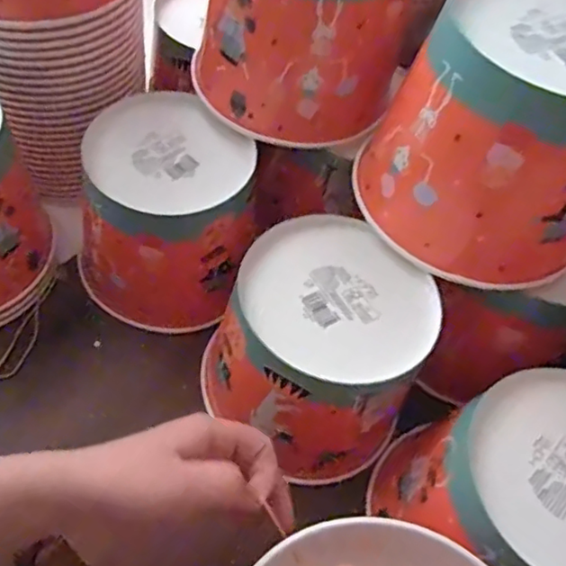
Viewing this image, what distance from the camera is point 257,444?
32.0 cm

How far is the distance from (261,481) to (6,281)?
280 millimetres

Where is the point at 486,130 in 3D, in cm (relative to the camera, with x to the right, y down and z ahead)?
(10.7, -8.2, 34.3)

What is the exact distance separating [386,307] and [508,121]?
0.135 m

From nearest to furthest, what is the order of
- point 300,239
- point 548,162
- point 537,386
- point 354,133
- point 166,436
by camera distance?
point 166,436
point 548,162
point 537,386
point 300,239
point 354,133

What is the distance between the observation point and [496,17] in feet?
1.207

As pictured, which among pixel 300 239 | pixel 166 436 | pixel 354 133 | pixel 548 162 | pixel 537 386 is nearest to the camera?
pixel 166 436

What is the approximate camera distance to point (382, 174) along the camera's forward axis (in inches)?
16.45

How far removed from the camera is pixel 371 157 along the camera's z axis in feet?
1.434

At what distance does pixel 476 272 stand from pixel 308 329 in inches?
4.67

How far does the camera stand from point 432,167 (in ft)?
1.234

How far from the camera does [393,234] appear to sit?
1.387 feet

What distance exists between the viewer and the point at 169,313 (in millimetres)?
509

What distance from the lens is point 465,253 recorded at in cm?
40.2

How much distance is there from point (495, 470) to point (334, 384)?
10.0 cm

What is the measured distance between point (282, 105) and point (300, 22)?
0.201 feet

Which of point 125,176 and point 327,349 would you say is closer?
point 327,349

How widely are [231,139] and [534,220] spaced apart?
225 mm

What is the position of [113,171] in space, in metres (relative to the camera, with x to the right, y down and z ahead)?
(-0.130, -0.084, 0.441)

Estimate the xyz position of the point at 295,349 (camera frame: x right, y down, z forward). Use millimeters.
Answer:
(6, 42, 374)

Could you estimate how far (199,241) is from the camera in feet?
1.456

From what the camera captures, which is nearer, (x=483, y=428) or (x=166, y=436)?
(x=166, y=436)

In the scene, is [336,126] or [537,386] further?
[336,126]
